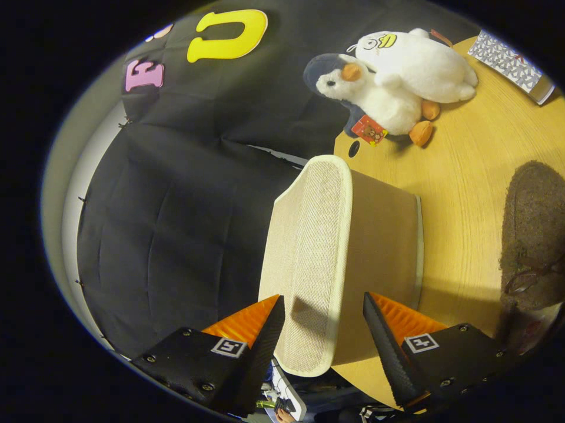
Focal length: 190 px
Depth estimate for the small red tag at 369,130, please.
about 25.5 cm
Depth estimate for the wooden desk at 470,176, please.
about 14.8 cm
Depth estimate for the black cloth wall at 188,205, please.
about 82.7 cm
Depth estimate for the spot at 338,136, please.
about 66.9 cm
